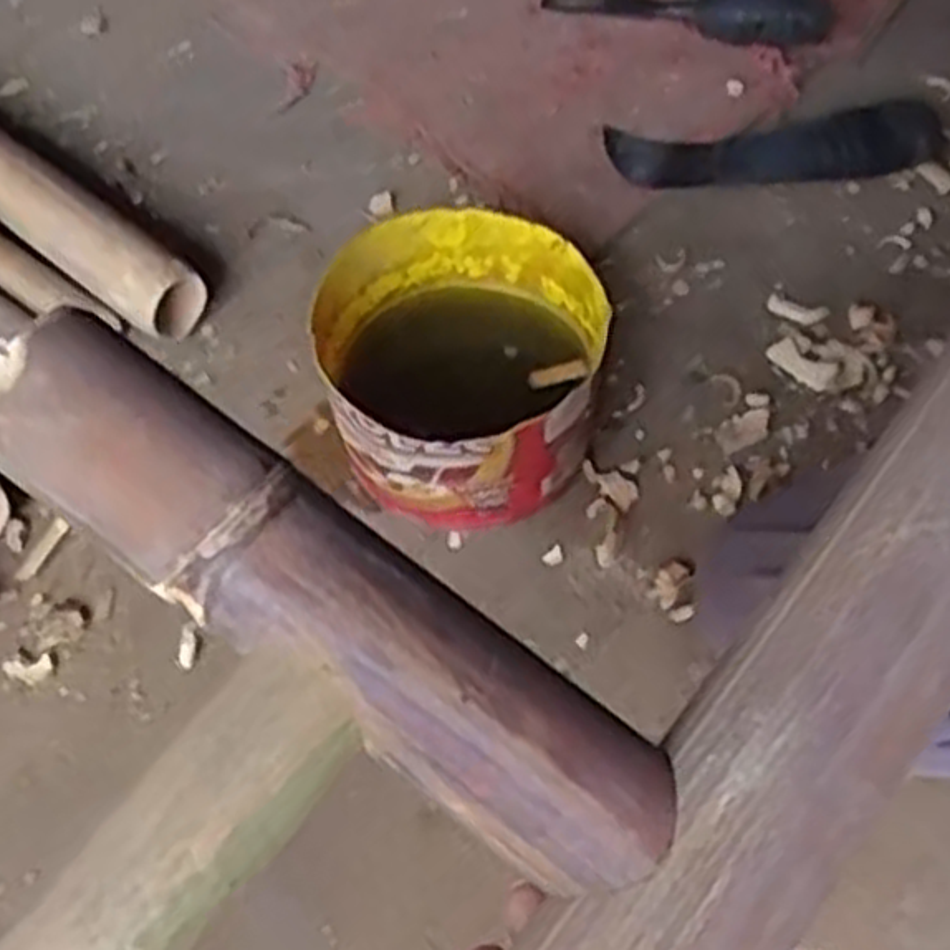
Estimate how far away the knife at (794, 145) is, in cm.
79.2
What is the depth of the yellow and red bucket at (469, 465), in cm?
65.9
